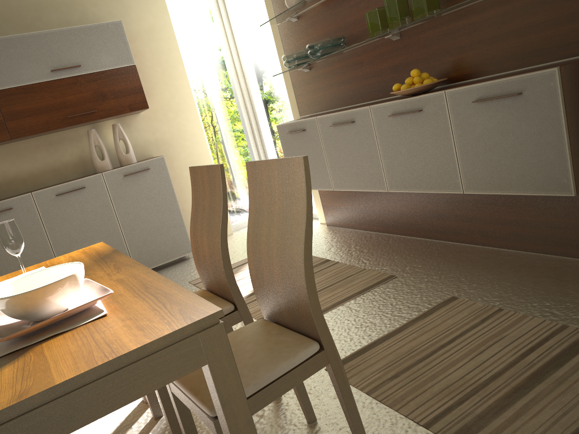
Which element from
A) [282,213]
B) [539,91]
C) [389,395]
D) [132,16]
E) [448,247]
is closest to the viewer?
[282,213]

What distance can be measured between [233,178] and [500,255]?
3.20 metres

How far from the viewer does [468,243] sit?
3.31 metres

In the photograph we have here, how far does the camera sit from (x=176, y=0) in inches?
200

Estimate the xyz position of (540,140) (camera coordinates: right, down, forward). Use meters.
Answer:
(1.14, -0.34, 2.27)

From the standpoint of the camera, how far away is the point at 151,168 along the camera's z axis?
15.1ft

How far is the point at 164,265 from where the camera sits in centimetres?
487

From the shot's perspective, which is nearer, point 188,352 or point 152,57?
point 188,352

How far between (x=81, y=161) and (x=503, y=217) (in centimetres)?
362

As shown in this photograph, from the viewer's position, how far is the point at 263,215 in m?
1.66

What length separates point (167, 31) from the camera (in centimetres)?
494

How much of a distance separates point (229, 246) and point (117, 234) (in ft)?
3.47

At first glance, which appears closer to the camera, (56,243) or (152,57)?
(56,243)

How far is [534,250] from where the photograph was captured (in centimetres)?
290

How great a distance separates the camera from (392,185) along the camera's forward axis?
3.23m

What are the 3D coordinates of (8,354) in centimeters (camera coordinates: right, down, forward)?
(-64, 31, 113)

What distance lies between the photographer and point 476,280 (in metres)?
2.75

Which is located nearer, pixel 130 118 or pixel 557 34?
pixel 557 34

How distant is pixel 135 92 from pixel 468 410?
383 cm

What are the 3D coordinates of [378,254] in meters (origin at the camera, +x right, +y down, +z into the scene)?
(0.64, 0.27, 3.58)

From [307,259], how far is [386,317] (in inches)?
50.6

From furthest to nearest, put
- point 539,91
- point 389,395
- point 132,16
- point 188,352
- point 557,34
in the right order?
1. point 132,16
2. point 557,34
3. point 539,91
4. point 389,395
5. point 188,352

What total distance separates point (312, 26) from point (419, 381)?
115 inches
